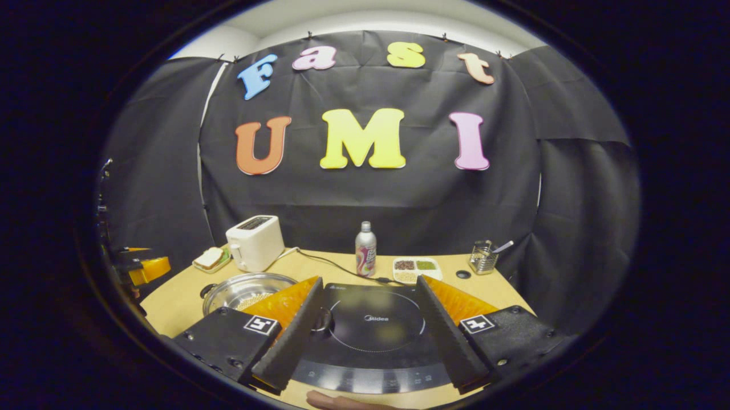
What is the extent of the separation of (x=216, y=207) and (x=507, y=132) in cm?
160.5

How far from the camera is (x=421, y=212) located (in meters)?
0.768

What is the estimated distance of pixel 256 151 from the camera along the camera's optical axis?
0.723m

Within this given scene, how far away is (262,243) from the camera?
1.783ft

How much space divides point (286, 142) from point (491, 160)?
932 millimetres

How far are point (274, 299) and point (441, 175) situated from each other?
766mm

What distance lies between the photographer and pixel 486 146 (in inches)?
25.64

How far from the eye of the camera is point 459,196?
2.384 ft

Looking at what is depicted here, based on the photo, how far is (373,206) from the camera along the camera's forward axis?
785mm

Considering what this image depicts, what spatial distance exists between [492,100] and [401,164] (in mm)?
642

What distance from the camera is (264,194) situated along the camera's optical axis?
782 millimetres

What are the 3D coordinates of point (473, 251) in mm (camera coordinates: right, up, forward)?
(382, -173, 561)

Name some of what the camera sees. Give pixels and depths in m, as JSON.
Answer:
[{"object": "induction cooktop", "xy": [376, 330], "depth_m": 0.287}, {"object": "pot", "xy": [242, 289], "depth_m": 0.366}]

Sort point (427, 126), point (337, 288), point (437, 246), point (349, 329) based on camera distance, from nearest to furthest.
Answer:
point (349, 329) < point (337, 288) < point (427, 126) < point (437, 246)

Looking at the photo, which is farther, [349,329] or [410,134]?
[410,134]

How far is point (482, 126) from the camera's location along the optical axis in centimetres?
63.2

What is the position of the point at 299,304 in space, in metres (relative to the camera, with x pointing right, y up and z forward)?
(-0.045, -0.072, 0.101)

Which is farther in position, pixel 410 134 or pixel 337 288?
pixel 410 134
